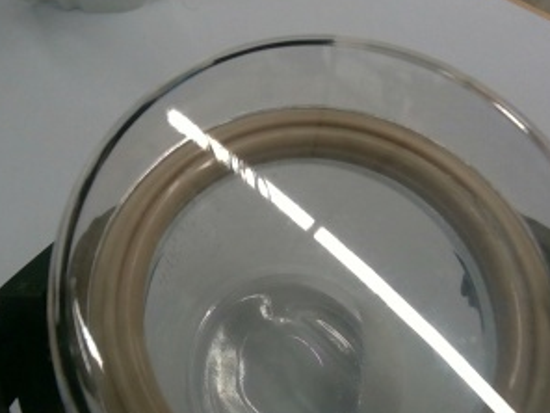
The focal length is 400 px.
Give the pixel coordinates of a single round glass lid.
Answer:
(340, 250)

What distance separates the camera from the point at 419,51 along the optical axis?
27.9 centimetres

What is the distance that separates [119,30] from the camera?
26.6cm

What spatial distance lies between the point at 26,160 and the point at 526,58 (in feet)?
1.064

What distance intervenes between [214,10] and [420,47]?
0.485 ft

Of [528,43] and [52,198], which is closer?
[52,198]

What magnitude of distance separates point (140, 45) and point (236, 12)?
74 mm

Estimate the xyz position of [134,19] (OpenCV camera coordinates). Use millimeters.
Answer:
(-97, -128, 273)

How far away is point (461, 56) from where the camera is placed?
27.8cm

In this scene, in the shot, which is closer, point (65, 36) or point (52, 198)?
point (52, 198)

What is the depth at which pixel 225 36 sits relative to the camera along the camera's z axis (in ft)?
0.889

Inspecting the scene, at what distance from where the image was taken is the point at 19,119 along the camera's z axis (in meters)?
0.220

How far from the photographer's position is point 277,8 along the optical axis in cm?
29.3

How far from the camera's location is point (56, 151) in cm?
21.1

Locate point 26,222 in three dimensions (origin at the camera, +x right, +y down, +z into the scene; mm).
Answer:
(-118, 7, 188)

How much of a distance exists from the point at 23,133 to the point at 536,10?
1.227 feet

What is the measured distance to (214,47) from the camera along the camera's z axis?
0.866 ft
